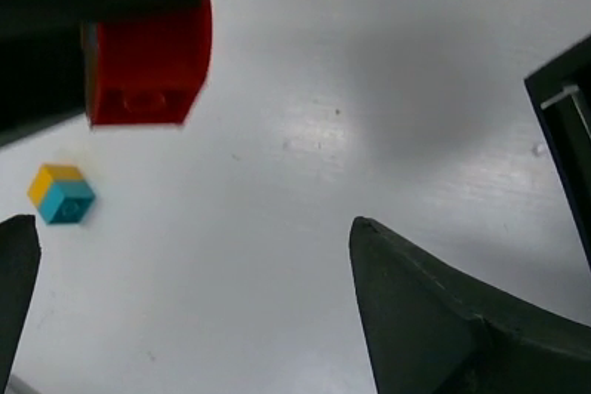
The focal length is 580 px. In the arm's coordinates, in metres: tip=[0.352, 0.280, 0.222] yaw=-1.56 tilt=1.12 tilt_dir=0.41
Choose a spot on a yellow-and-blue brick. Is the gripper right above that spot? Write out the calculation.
Yellow-and-blue brick: at (61, 194)
Spot straight below the gripper: (442, 225)
Error right in the picture ≈ -0.272 m
Error up in the picture ≈ 0.020 m
Picture right, in the arm's axes = (cos(yaw), sin(yaw)) = (cos(-1.56), sin(-1.56)) = (0.011, -1.000)
Picture up, in the arm's axes = (-sin(yaw), cos(yaw)) = (1.000, 0.011)
Move = error right × picture right + error up × picture up = -0.272 × (0.011, -1.000) + 0.020 × (1.000, 0.011) = (0.017, 0.272) m
New position = tip + move = (0.352, 0.280) + (0.017, 0.272) = (0.369, 0.552) m
Distance to move = √(0.017² + 0.272²) = 0.273 m
Lined up (within 0.02 m)? 0.273 ≥ 0.02, so no
